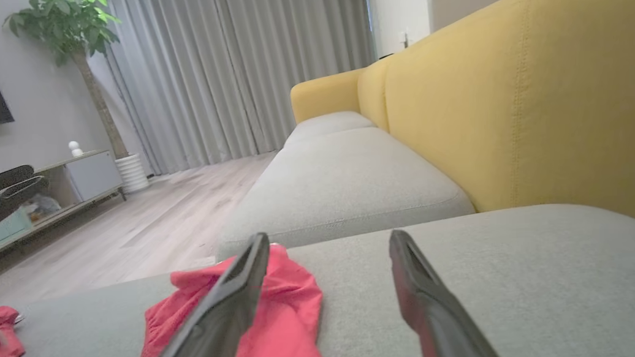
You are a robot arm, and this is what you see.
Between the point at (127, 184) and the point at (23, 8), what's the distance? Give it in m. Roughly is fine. Roughly 1.7 m.
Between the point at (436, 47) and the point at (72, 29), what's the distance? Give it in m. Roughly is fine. Roughly 3.2 m.
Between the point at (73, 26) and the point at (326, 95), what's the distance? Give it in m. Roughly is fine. Roughly 2.3 m.
